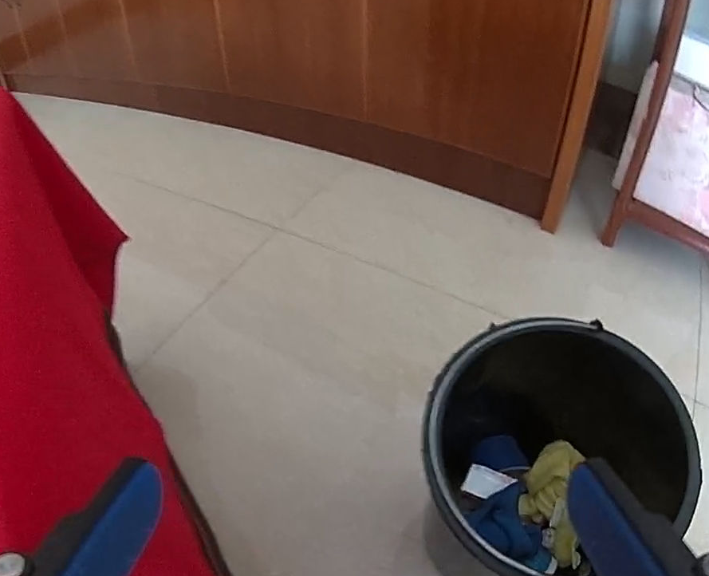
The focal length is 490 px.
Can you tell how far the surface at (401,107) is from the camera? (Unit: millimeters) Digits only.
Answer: 899
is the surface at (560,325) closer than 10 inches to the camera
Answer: nope
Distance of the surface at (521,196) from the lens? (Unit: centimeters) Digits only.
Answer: 89.2
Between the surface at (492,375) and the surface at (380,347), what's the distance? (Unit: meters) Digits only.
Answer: 0.287
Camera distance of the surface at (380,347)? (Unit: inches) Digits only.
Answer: 27.9
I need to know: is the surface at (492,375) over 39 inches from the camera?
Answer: nope
